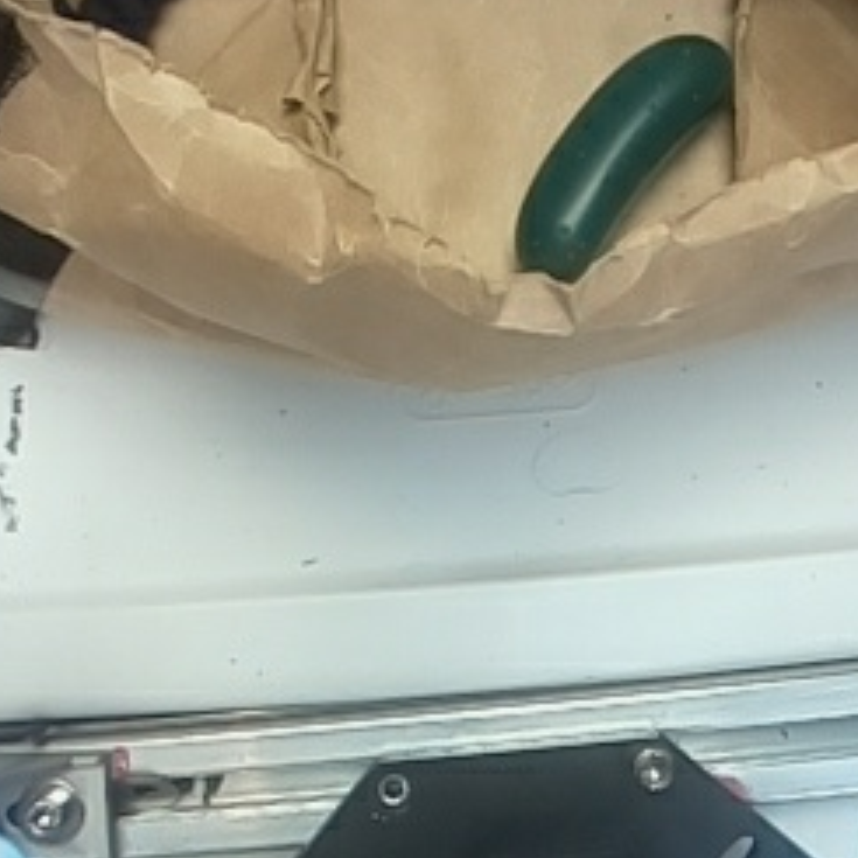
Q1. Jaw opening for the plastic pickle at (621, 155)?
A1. 2.4 cm

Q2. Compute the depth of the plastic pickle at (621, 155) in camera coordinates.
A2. 26.6 cm

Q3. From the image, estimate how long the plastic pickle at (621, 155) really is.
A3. 7.1 cm

